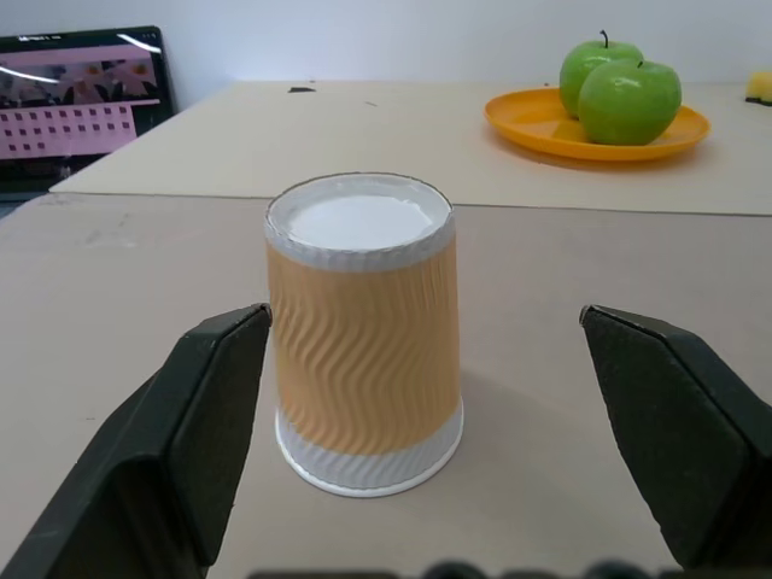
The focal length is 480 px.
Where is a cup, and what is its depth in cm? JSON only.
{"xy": [360, 244], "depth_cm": 12.8}
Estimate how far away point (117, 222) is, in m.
0.326
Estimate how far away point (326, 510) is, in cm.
15.0
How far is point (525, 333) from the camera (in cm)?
21.6
